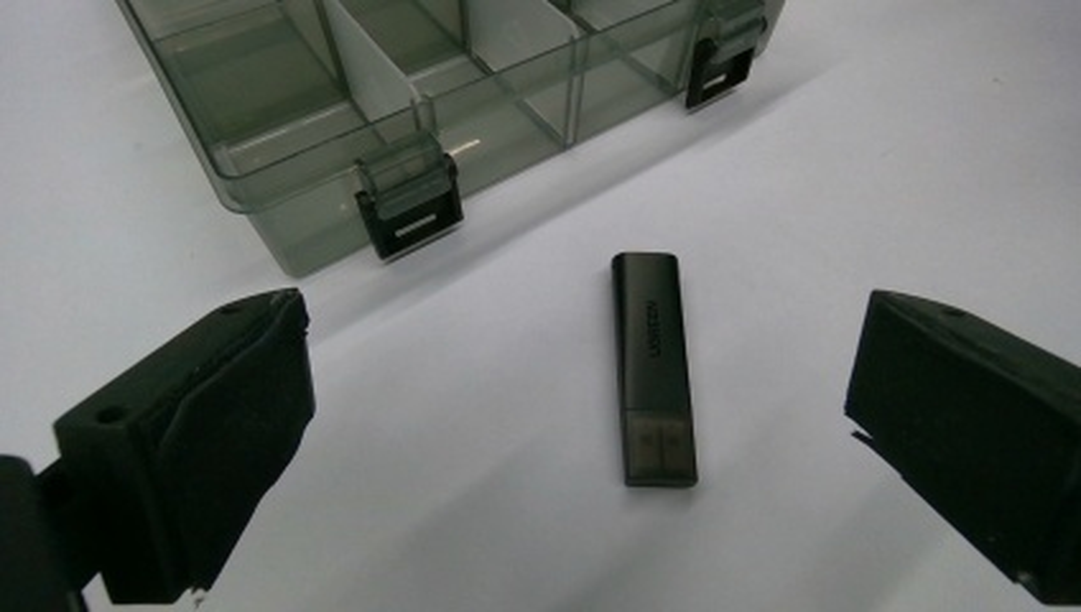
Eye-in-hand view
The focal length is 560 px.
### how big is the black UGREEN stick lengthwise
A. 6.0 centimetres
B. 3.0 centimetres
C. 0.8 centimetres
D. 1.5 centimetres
A

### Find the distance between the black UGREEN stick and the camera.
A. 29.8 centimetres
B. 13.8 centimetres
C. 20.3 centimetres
B

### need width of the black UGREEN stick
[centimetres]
1.6 centimetres.

